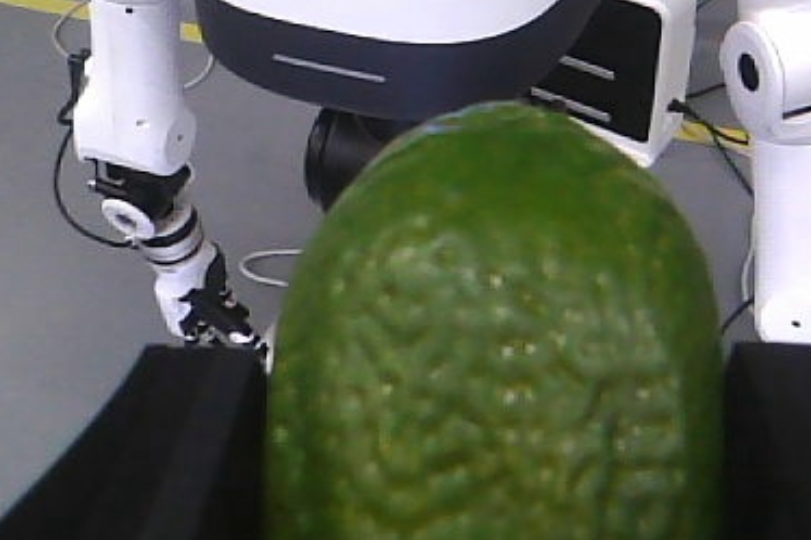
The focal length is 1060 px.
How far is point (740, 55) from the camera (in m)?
0.67
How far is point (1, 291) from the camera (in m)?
1.69
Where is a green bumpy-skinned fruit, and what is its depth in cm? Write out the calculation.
Location: (493, 434)
Edge pixels: (269, 396), (718, 396)
Span in pixels = 718 - 269 = 449 px
True span ~ 4.4 cm
Distance = focal length * true span / span in pixels = 1060 * 4.4 / 449 = 10.4 cm
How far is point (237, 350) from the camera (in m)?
0.11
